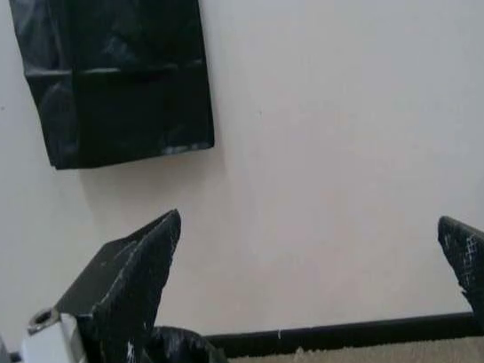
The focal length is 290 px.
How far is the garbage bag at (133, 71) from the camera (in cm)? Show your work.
Physical size ≈ 29.8 cm
Edges: (30, 85), (205, 62)
Size in the image = sqrt((205 - 30)^2 + (85 - 62)^2) = 177 px
Depth = focal length * physical size / size in the image = 290 * 29.8 / 177 = 48.8 cm
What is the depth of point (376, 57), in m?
0.516
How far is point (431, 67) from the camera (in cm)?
51.9
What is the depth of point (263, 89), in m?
0.537
